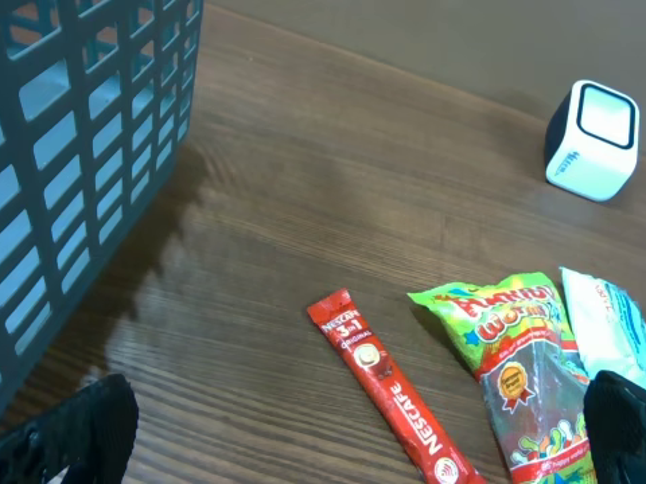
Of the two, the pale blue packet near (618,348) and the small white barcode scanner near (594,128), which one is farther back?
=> the small white barcode scanner
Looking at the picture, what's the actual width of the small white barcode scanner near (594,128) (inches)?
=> 4.3 inches
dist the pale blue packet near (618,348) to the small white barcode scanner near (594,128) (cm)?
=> 28.0 centimetres
